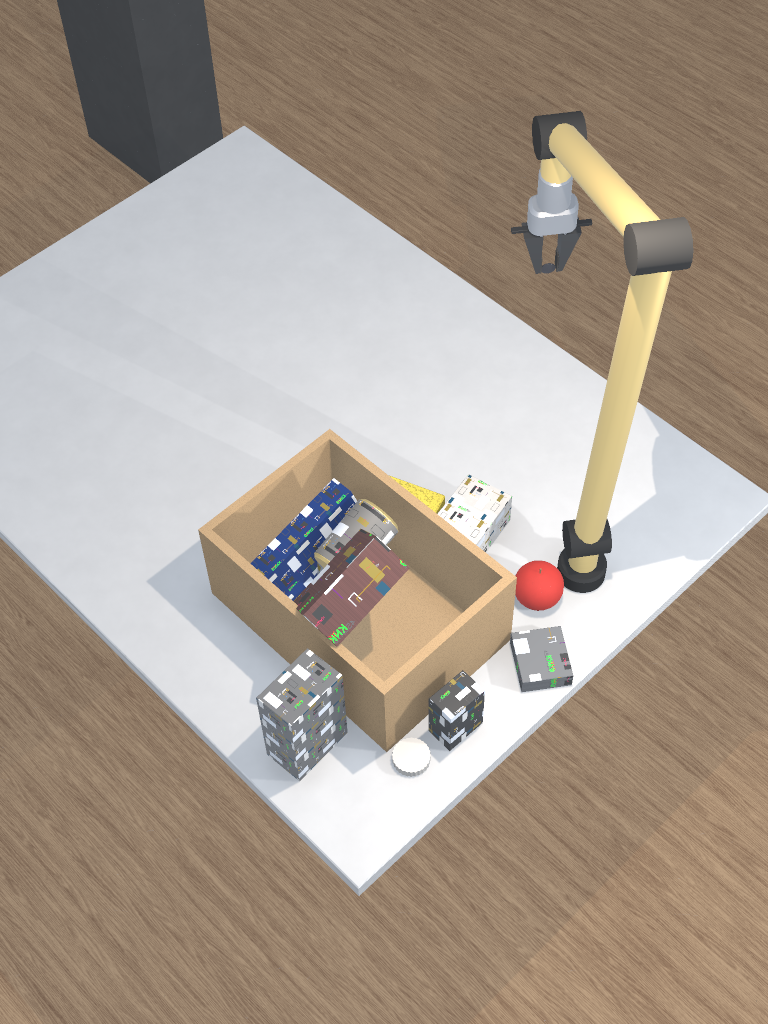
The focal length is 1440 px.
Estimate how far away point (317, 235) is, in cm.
266.0
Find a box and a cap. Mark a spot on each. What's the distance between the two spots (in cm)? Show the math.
Box: at (541, 659), depth ≈ 209.6 cm
Cap: at (411, 757), depth ≈ 202.7 cm
Gap across the image ≈ 23.1 cm
Depth gap = 209.6 − 202.7 = 6.9 cm
Distance = √(gap across the image² + depth gap²) = √(23.1² + 6.9²) = 24.1 cm
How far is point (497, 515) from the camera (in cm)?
220.3
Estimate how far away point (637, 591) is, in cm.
219.5
